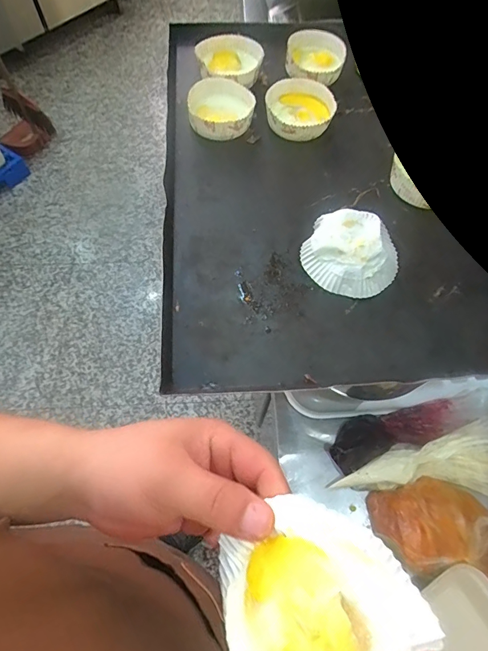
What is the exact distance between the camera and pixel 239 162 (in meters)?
0.554

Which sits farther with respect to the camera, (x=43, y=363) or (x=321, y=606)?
(x=43, y=363)

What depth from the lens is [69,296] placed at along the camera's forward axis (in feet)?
5.366

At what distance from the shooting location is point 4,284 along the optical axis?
5.437 ft

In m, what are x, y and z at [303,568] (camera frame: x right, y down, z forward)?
(0.029, 0.121, 0.199)

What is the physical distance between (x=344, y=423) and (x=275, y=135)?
1.478 ft

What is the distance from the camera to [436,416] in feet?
2.005

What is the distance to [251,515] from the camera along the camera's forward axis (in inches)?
8.31

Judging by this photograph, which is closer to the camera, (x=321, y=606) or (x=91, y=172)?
(x=321, y=606)

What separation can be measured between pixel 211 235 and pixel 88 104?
225.3cm

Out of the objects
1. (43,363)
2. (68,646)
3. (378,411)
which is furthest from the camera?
(43,363)

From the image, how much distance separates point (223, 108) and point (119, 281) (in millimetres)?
1197

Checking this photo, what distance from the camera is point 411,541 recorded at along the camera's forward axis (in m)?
0.536

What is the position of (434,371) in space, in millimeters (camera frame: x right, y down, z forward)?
(195, 48, 411)

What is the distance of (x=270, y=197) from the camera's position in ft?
1.726

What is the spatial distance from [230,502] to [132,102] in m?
2.559

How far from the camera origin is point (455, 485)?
59.2cm

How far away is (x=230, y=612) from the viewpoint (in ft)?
0.734

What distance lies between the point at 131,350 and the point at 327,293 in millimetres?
1209

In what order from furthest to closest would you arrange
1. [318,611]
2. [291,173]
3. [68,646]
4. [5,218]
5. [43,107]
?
[43,107], [5,218], [291,173], [68,646], [318,611]

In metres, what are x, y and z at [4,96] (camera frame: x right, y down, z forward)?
(-1.251, -1.198, 2.089)

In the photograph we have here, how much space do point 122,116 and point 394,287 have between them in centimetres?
223.0
